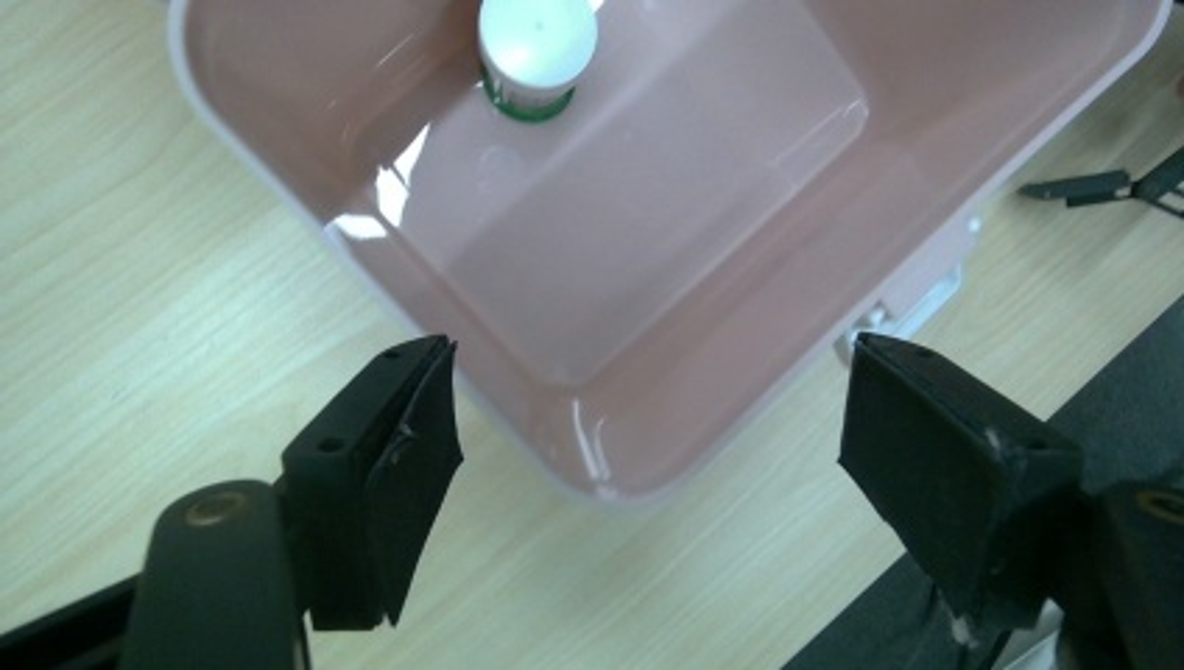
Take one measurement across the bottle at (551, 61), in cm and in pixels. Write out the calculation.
Real size ~ 3.7 cm
Opposite edges: (481, 61), (590, 61)
Apparent size = 590 - 481 = 109 px
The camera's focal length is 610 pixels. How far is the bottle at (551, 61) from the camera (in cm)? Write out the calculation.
Depth = focal length * real size / apparent size = 610 * 3.7 / 109 = 20.7 cm
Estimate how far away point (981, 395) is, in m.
0.077
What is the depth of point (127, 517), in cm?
24.6
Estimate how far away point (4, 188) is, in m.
0.228
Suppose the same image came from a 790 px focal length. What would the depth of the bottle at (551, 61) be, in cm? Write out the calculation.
Depth = focal length * real size / apparent size = 790 * 3.7 / 109 = 26.8 cm
